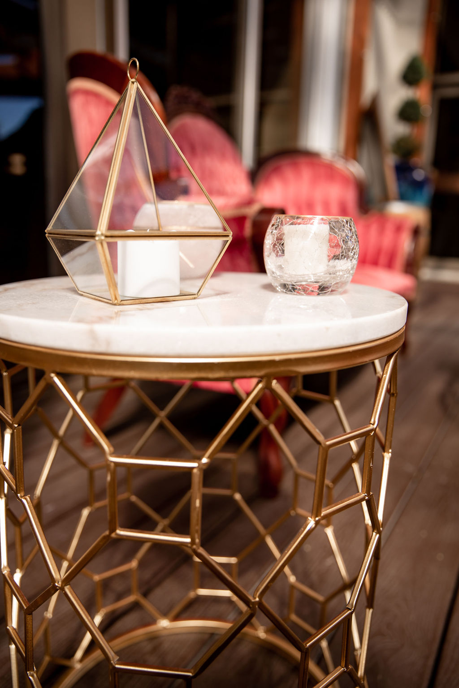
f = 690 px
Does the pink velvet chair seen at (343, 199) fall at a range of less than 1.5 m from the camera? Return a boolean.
false
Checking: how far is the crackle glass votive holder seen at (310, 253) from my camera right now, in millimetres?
roughly 694 mm
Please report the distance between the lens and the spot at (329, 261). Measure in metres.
roughly 0.70 m
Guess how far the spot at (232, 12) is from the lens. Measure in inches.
roughly 122 in
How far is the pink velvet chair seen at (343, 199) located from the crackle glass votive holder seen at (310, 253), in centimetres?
roughly 152 cm
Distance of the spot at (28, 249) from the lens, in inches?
roughly 74 in
